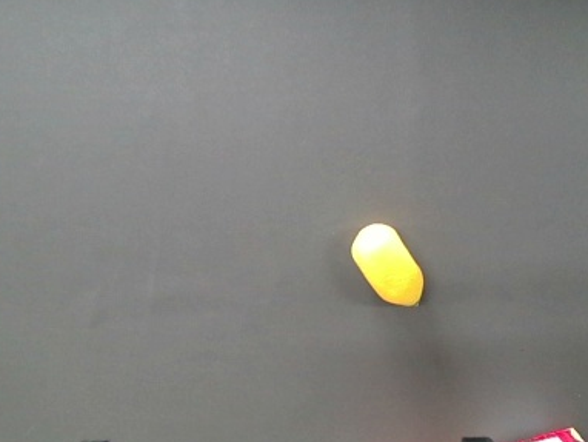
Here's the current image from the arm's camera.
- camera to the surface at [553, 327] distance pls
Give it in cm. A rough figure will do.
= 58
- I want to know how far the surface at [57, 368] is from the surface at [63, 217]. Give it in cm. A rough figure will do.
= 15
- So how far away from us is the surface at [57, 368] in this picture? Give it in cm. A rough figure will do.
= 61
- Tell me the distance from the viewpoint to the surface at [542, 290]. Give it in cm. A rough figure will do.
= 58
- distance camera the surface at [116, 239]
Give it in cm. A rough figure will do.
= 59
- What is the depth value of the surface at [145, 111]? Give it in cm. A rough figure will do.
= 57
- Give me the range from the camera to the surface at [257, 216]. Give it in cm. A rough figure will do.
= 58
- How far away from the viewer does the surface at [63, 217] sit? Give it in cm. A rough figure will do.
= 59
